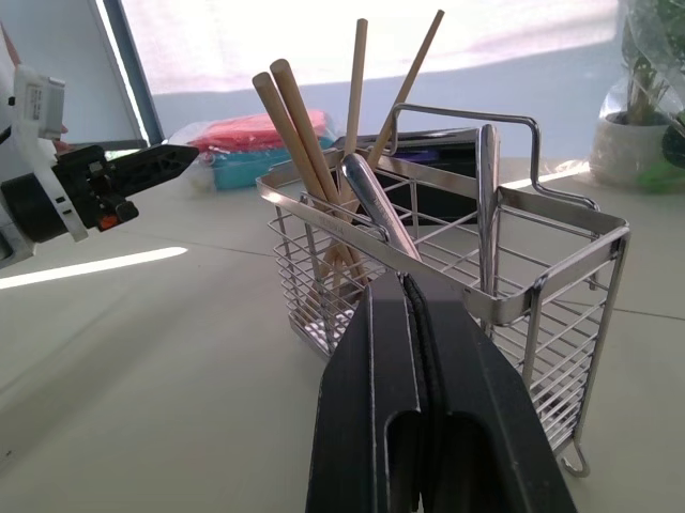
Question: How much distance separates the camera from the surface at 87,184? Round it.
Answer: 30 centimeters.

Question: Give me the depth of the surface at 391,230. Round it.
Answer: 19 centimeters.

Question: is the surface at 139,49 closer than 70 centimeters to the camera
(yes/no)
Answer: No.

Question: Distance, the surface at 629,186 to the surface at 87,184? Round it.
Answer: 58 centimeters.

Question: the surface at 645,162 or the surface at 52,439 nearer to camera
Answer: The surface at 52,439.

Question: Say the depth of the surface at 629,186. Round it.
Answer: 51 centimeters.

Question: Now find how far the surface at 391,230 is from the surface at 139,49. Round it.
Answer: 109 centimeters.

